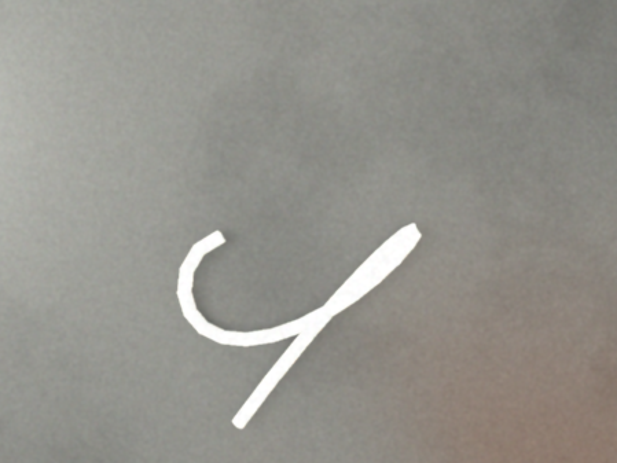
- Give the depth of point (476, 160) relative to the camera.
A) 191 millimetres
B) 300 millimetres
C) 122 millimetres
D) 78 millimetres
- B
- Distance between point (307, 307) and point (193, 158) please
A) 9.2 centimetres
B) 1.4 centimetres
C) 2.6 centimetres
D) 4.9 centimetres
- A
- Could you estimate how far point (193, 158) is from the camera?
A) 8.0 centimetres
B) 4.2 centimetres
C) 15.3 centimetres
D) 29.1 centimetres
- D
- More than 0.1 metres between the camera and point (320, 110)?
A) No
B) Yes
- B
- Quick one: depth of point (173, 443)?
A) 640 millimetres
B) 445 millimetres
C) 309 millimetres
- C
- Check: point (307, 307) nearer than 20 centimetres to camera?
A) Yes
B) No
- B
